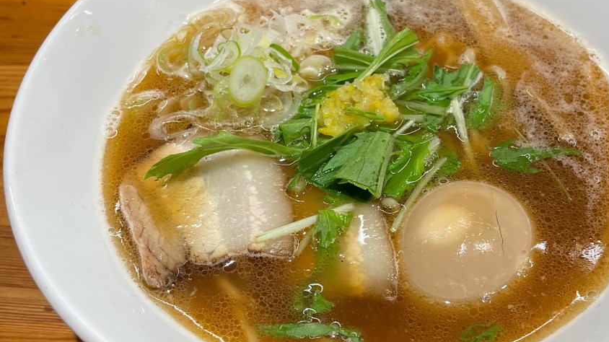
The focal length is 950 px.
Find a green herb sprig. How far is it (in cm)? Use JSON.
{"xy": [526, 155], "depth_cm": 33.4}
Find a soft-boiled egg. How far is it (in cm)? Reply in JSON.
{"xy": [465, 239], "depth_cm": 30.8}
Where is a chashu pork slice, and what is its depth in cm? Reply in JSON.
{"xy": [204, 210], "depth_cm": 31.7}
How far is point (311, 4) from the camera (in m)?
0.388
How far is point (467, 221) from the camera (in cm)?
31.2
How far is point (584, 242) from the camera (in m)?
0.309
